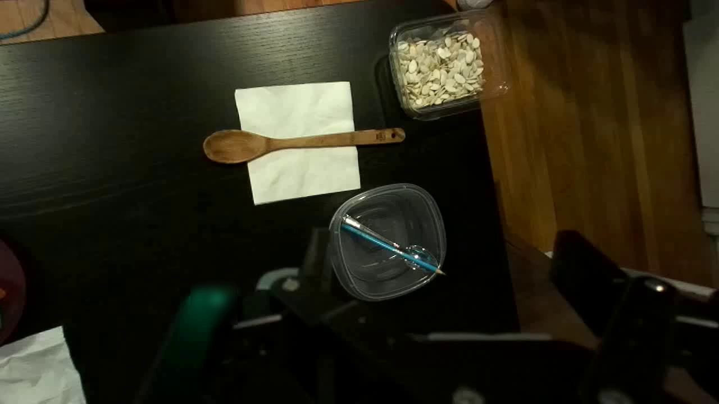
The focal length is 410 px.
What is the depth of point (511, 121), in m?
1.51
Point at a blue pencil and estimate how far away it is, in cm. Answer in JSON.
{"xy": [386, 246], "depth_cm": 62.9}
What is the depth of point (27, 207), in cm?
52.0
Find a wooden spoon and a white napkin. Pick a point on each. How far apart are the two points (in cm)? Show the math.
Wooden spoon: at (314, 141), depth ≈ 61.7 cm
White napkin: at (306, 177), depth ≈ 61.8 cm
Offset in the image plane ≈ 5.5 cm
Depth offset = 61.8 − 61.7 = 0.1 cm
Distance = √(offset in the image plane² + depth offset²) = √(5.5² + 0.1²) = 5.5 cm
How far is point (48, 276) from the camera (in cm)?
53.1
